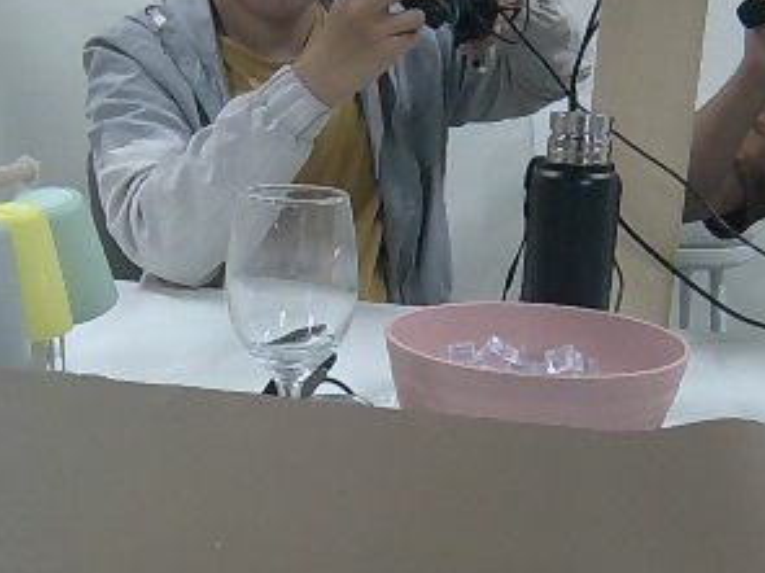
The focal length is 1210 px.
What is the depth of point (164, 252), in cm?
129.0
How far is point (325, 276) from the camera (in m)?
0.665
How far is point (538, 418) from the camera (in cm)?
70.9
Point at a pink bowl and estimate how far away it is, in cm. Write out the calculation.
Position in the image: (447, 385)
Edge pixels: (388, 348), (680, 377)
Size in the image = √((680 - 388)² + (377 - 348)²) = 293 px
True size ≈ 17.7 cm
Depth = focal length · true size / size in the image = 1210 · 17.7 / 293 = 73.1 cm
